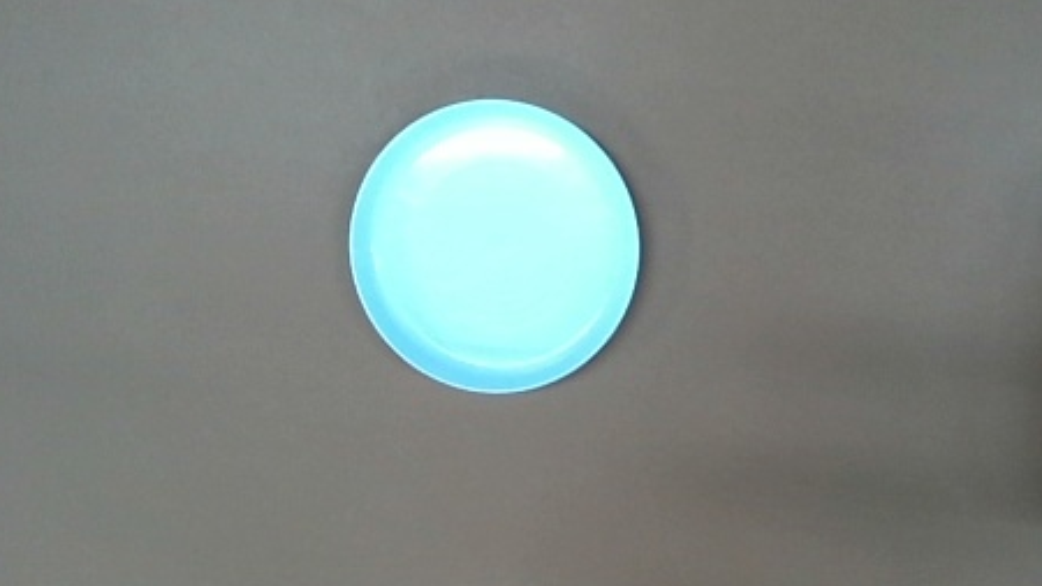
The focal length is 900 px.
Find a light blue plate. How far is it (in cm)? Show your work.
Position in the image: (492, 218)
Opposite edges: (494, 100), (494, 392)
Apparent size = 392 − 100 = 292 px
Actual size ≈ 18.5 cm
Distance = focal length × actual size ÷ apparent size = 900 × 18.5 ÷ 292 = 57.0 cm
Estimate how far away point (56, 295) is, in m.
0.606
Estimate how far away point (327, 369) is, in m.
0.606
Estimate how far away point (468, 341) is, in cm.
59.4
